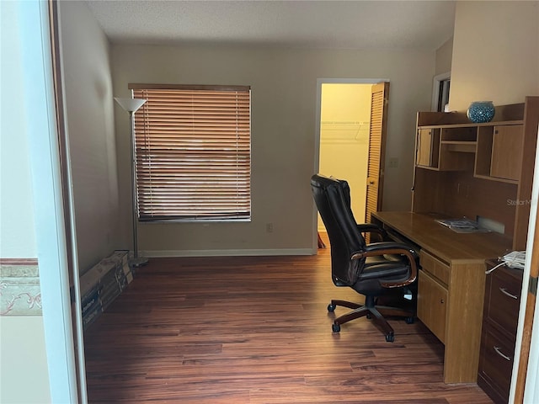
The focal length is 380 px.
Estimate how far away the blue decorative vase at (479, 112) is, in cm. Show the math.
Opposite edges: (466, 111), (495, 111)
Real span: about 19.7 cm
Apparent span = 495 - 466 = 29 px
Depth = focal length * real span / apparent span = 380 * 19.7 / 29 = 258.1 cm
